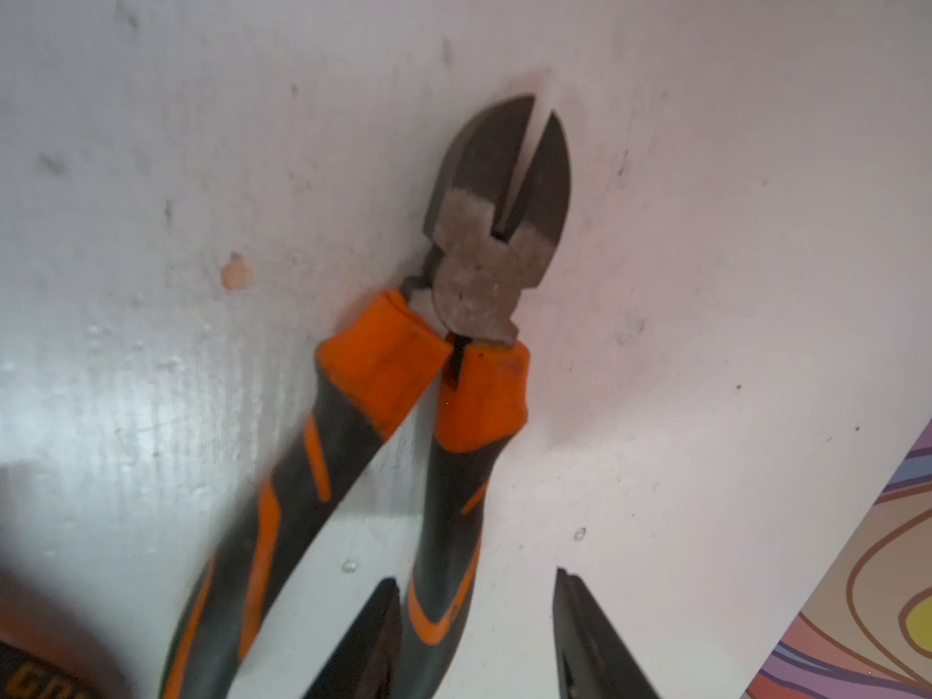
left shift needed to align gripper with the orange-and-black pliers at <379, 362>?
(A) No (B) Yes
B
